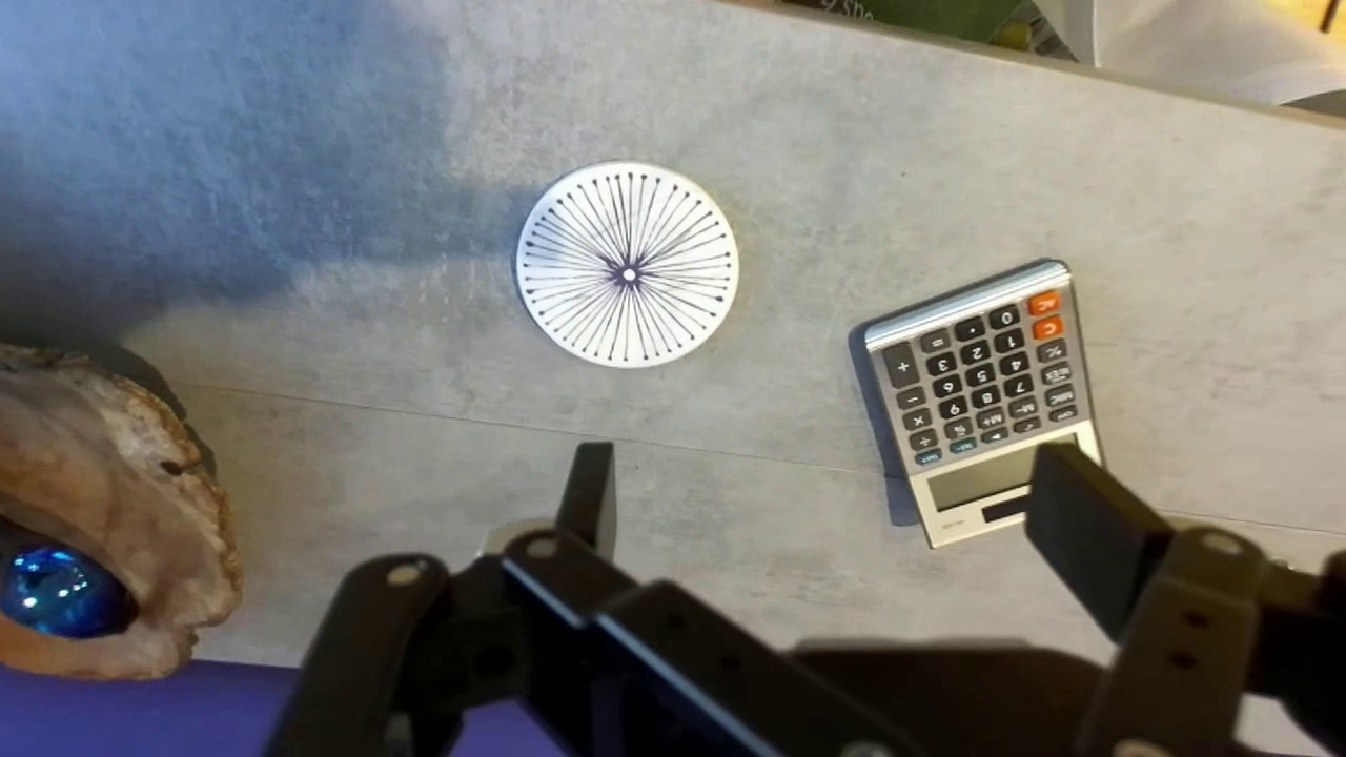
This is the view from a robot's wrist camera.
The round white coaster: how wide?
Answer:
~10.3 centimeters
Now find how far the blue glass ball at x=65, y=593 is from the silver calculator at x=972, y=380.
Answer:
~49.7 centimeters
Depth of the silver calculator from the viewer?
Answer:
~39.2 centimeters
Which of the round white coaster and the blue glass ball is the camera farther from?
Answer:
the blue glass ball
